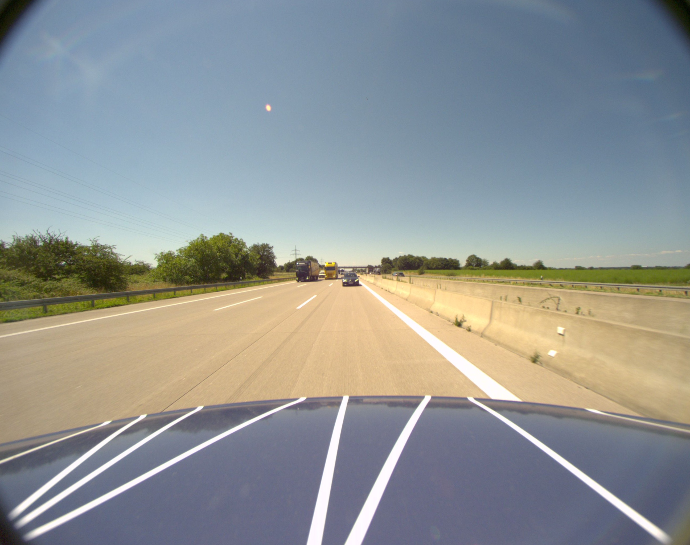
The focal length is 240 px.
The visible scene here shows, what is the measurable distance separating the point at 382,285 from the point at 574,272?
50416mm

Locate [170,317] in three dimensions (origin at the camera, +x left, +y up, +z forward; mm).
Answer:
(7309, -1733, 10065)

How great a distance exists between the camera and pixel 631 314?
4564 millimetres

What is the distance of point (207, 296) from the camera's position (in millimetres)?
18946

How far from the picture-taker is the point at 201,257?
118 feet

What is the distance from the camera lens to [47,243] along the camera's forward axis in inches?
862

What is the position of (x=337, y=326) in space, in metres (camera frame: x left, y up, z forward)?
(0.26, -1.57, 7.41)

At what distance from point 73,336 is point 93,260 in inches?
799

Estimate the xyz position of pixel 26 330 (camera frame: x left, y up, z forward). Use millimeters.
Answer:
(10932, -1884, 8277)

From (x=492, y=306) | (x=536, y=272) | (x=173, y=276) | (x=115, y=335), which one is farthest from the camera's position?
(x=536, y=272)

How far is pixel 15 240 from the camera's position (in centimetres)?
2072

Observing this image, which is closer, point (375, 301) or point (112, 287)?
point (375, 301)

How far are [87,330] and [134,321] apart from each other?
1.45 metres

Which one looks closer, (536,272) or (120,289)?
(120,289)

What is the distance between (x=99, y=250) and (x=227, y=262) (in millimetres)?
21596

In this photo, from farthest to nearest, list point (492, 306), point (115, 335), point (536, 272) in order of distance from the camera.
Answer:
point (536, 272), point (492, 306), point (115, 335)

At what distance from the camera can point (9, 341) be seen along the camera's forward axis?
686cm

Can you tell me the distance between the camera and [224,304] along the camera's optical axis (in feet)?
45.3

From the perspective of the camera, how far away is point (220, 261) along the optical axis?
3728cm

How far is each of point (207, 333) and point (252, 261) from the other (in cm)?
4831

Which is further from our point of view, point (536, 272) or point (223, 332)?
point (536, 272)

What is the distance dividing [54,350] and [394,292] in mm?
14376

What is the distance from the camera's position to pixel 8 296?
1448cm
